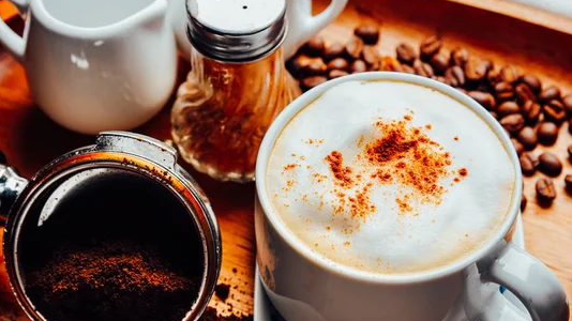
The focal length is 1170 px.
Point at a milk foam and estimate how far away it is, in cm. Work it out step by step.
Position in the image: (386, 197)
Edge pixels: (268, 167), (512, 190)
Span in the image = √((512 − 268)² + (190 − 167)²) = 245 px
Physical span ≈ 8.3 cm
Distance from the camera = focal length × physical span ÷ span in the image = 1170 × 8.3 ÷ 245 = 39.6 cm
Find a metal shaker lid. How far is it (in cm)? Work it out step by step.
Position in the image: (236, 14)
Edge pixels: (186, 13), (284, 14)
Span in the image = √((284 − 186)² + (14 − 13)²) = 98 px
Physical span ≈ 3.7 cm
Distance from the camera = focal length × physical span ÷ span in the image = 1170 × 3.7 ÷ 98 = 44.2 cm
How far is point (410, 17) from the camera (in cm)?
54.6
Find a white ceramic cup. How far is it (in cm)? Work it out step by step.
Position in the image: (407, 296)
Edge pixels: (257, 239), (568, 318)
Span in the image = √((568 − 257)² + (318 − 239)²) = 321 px
Physical span ≈ 10.6 cm
Distance from the camera = focal length × physical span ÷ span in the image = 1170 × 10.6 ÷ 321 = 38.6 cm
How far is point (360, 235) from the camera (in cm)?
38.6
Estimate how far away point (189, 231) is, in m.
0.444
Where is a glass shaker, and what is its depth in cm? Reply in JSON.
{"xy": [231, 71], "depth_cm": 45.8}
